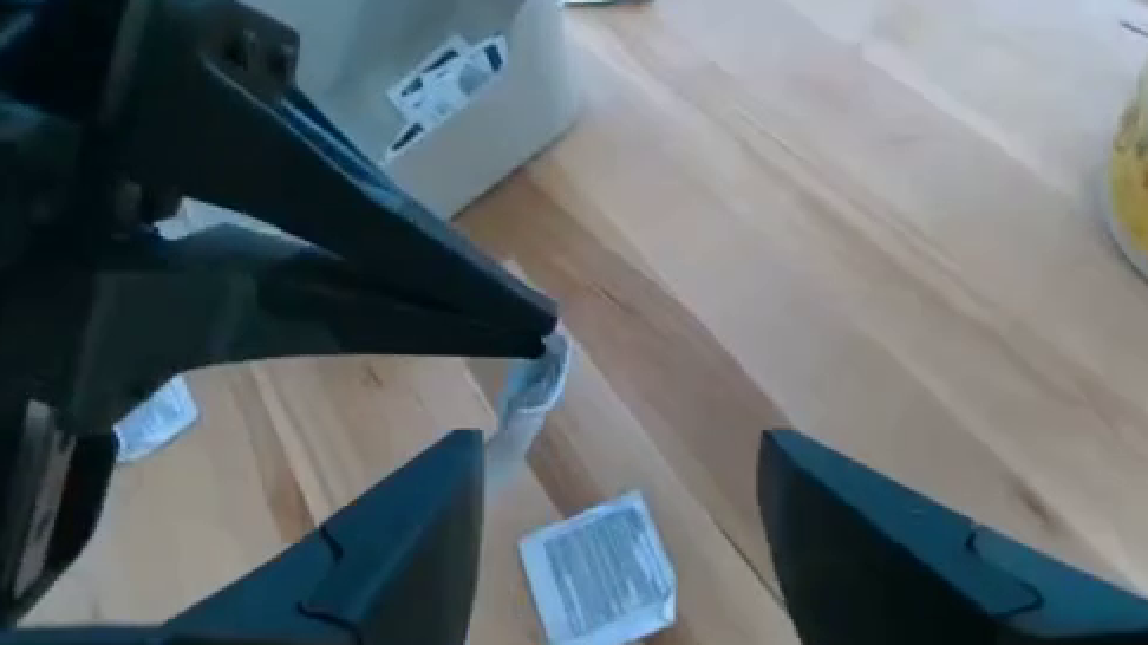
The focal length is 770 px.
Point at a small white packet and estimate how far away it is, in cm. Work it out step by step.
Location: (601, 575)
Endpoints: (575, 517), (627, 644)
Size in pixels = √((627 − 575)² + (644 − 517)²) = 137 px
True size ≈ 4.7 cm
Depth = focal length × true size ÷ size in pixels = 770 × 4.7 ÷ 137 = 26.4 cm
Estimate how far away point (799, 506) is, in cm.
9.1
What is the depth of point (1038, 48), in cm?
31.3
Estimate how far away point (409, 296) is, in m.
0.140
